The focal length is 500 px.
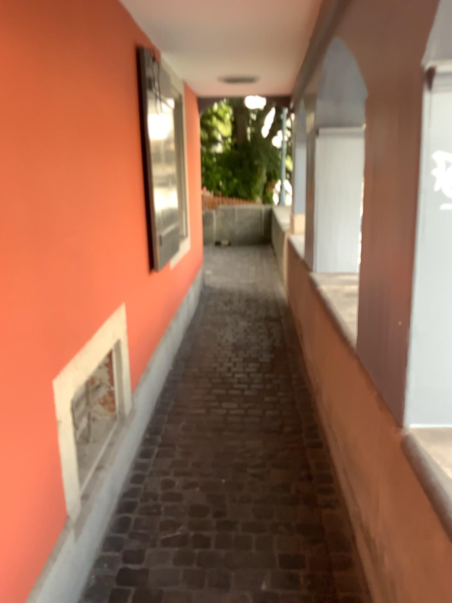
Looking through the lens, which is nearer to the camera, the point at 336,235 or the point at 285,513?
the point at 285,513

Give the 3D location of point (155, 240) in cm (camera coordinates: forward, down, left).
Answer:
(313, -37, 45)

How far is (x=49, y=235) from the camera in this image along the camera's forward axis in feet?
5.01

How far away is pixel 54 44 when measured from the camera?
1585 mm

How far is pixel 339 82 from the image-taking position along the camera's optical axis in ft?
9.57

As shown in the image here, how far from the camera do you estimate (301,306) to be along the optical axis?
3.71m

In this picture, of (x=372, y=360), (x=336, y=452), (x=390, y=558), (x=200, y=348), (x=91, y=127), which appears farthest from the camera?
(x=200, y=348)

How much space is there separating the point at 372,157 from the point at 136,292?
5.02 feet

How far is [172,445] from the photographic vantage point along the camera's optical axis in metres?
2.64

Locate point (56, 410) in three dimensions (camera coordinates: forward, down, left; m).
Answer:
(1.58, 0.35, 0.54)

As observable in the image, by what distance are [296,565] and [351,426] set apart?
0.55 meters

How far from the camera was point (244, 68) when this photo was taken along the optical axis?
158 inches

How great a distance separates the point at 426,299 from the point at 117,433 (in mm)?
1648

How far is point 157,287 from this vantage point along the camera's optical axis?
10.9 ft

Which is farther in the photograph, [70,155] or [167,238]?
[167,238]

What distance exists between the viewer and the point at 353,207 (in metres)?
3.16

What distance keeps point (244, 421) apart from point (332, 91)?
6.89ft

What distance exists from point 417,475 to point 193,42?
2.92 m

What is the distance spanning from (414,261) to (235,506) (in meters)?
1.40

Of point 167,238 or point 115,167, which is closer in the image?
point 115,167

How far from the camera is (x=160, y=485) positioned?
2.30m

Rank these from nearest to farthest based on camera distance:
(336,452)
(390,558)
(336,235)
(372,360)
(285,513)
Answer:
(390,558), (372,360), (285,513), (336,452), (336,235)

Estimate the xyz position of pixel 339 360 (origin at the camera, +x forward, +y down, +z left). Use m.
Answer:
(2.21, 0.27, -0.50)
